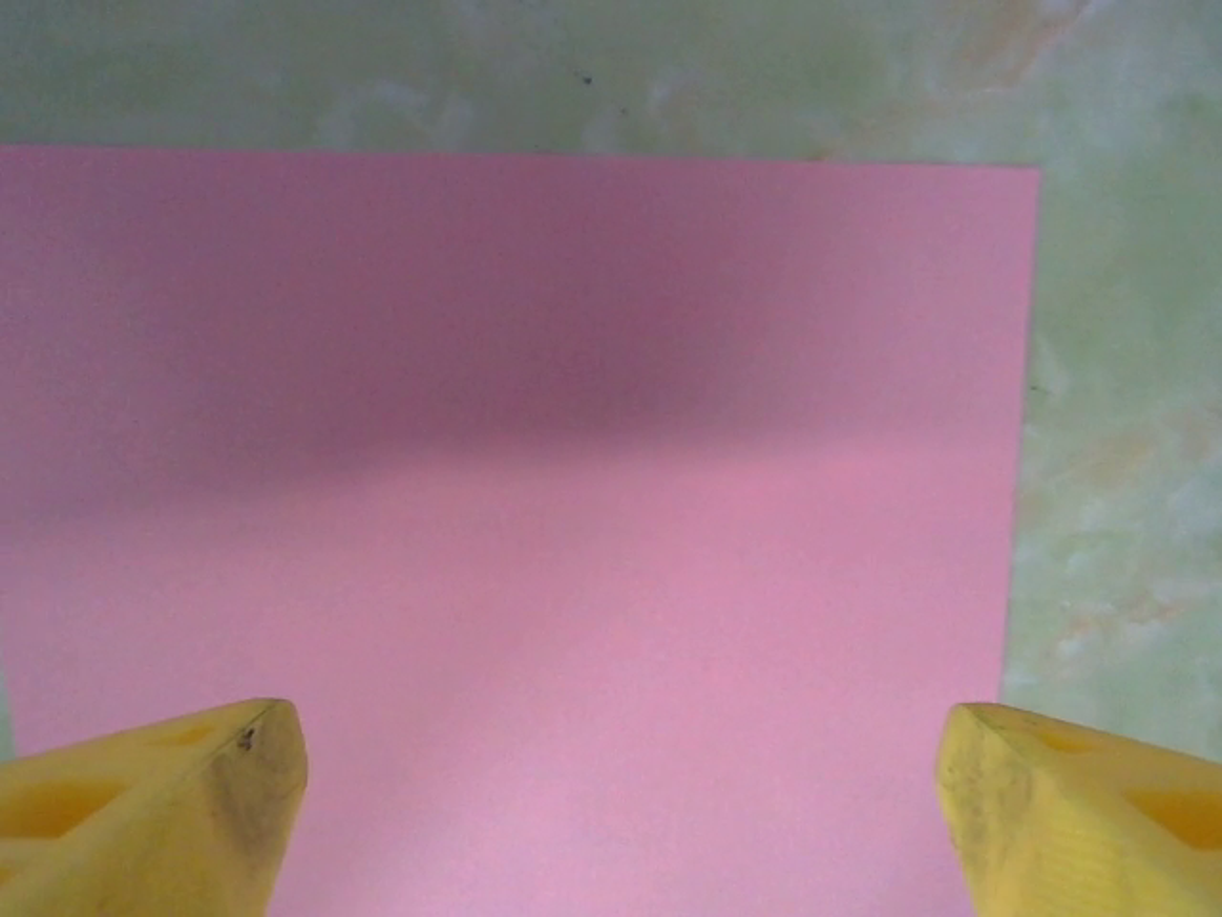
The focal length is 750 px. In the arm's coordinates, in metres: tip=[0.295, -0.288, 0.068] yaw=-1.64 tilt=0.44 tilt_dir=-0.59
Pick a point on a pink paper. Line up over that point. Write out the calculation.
Pink paper: pixel (587, 476)
Spot straight below the gripper: (559, 575)
Offset right in the picture: about 0.005 m
Offset up in the picture: about 0.019 m
Picture right, in the arm's axes = (cos(yaw), sin(yaw)) = (cos(-1.64), sin(-1.64)) = (-0.069, -0.998)
Picture up, in the arm's axes = (-sin(yaw), cos(yaw)) = (0.998, -0.069)
Move = offset right * picture right + offset up * picture up = 0.005 * (-0.069, -0.998) + 0.019 * (0.998, -0.069) = (0.019, -0.006) m
Goal = tip + move = (0.295, -0.288) + (0.019, -0.006) = (0.314, -0.294) m
Length of the move = sqrt(0.019^2 + (-0.006)^2) = 0.01992 m
Lined up to begin with (within 0.02 m)? 0.01992 < 0.02, so yes
